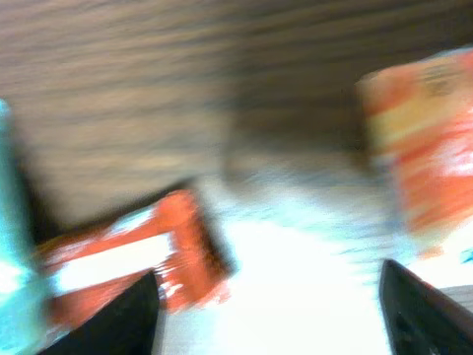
To reach the orange snack packet @ (471, 111), the hand has to go right.
The axial distance from the jaws to the orange snack packet @ (471, 111) is 18 mm.
